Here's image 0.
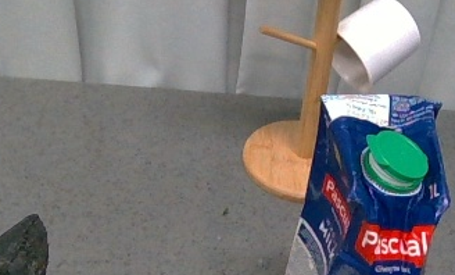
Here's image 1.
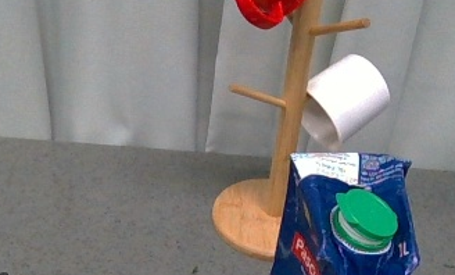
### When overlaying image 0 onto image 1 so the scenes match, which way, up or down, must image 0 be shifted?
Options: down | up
down

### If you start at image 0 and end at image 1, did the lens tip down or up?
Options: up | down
up

